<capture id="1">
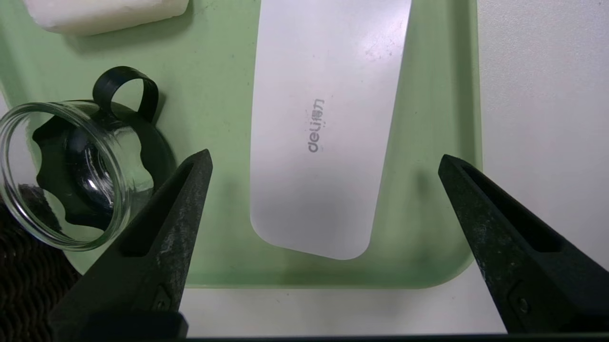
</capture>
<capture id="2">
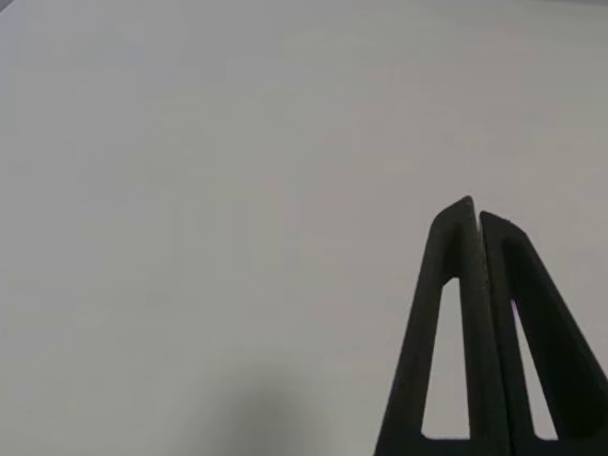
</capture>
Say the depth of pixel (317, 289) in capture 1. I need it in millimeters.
188
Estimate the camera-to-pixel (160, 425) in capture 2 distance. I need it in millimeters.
202
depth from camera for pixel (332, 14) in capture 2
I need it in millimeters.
387
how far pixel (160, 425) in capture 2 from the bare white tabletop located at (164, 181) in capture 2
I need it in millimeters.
112
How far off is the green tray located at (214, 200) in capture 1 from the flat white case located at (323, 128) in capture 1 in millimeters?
95
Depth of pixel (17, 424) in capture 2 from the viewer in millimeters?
206
